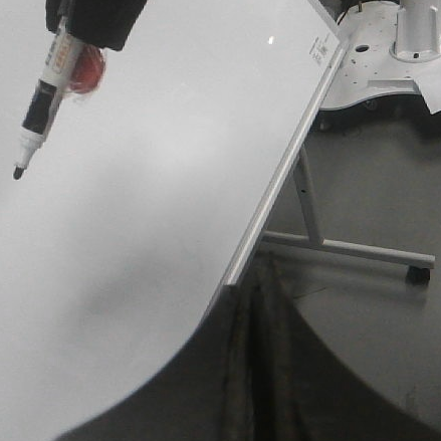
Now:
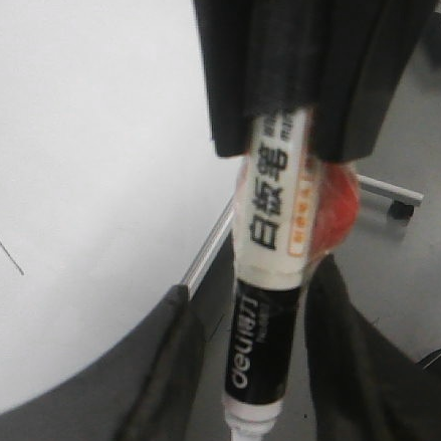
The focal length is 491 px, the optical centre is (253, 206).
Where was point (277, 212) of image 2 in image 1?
moved
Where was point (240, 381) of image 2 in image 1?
moved
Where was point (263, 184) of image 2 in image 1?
moved
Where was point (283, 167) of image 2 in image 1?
moved
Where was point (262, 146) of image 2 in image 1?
moved
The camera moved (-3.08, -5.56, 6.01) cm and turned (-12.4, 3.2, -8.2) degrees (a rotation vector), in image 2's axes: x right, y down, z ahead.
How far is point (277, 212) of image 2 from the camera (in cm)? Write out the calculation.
In image 1: it moved, so can't triangulate
Estimated depth ~ 9.5 cm
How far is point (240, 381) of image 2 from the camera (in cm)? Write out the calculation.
In image 1: it moved, so can't triangulate
Estimated depth ~ 10.8 cm
